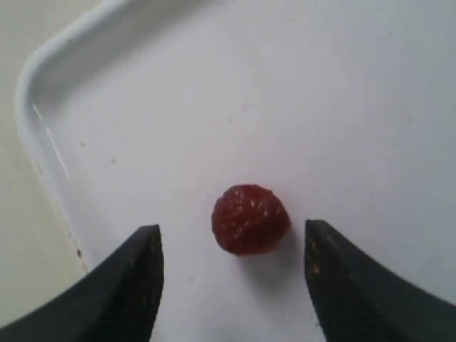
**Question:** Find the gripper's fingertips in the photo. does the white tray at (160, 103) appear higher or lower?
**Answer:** Higher.

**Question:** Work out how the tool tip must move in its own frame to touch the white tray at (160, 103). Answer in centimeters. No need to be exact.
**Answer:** Left 3 cm; up 4 cm; forward 5 cm.

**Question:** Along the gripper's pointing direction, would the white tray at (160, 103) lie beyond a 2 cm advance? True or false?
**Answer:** True.

